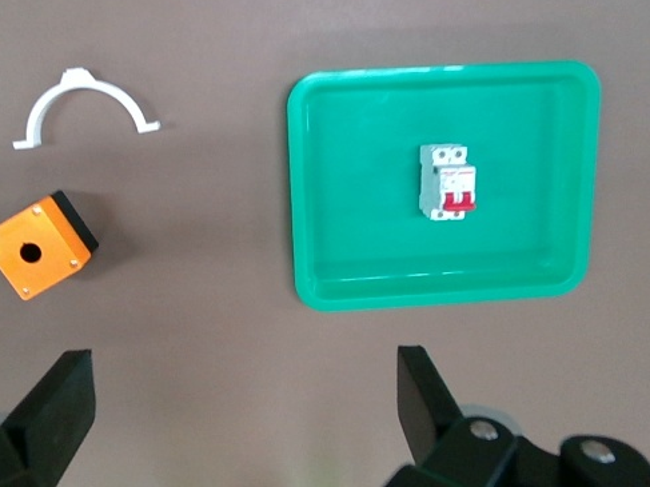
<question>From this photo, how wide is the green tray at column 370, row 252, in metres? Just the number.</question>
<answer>0.326</answer>
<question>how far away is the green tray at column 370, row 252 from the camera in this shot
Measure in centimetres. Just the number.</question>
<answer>58.8</answer>
